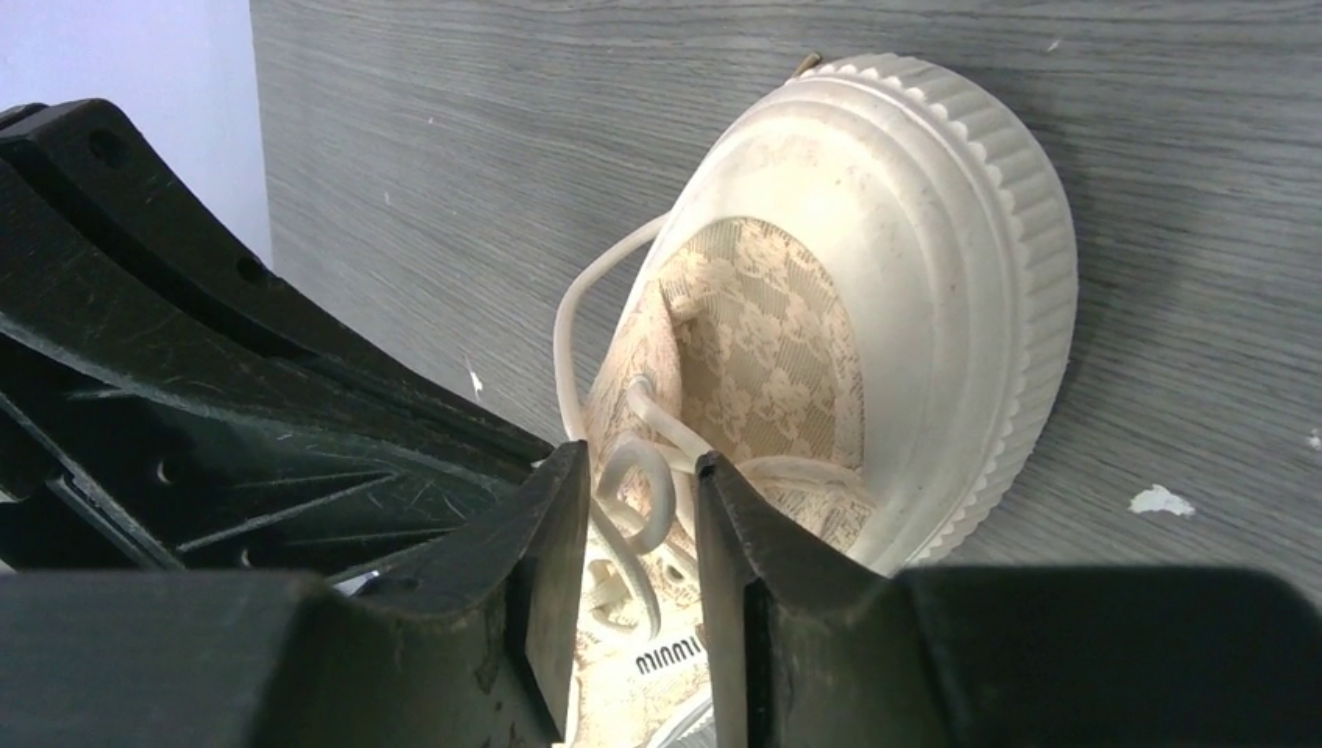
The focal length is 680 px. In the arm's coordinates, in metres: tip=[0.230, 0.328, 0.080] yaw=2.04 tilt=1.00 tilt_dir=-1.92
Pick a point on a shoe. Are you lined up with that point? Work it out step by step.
Shoe: at (842, 342)
Spot straight below the gripper: (670, 454)
Error right in the picture: about 0.039 m
Error up in the picture: about 0.030 m
Picture right, in the arm's axes = (cos(yaw), sin(yaw)) = (cos(2.04), sin(2.04)) = (-0.452, 0.892)
Picture up, in the arm's axes = (-sin(yaw), cos(yaw)) = (-0.892, -0.452)
Move = error right * picture right + error up * picture up = 0.039 * (-0.452, 0.892) + 0.030 * (-0.892, -0.452) = (-0.044, 0.021) m
Target = tip + move = (0.230, 0.328) + (-0.044, 0.021) = (0.186, 0.349) m
Distance to move = sqrt((-0.044)^2 + 0.021^2) = 0.049 m
Lined up (within 0.02 m)? 0.049 >= 0.02, so no
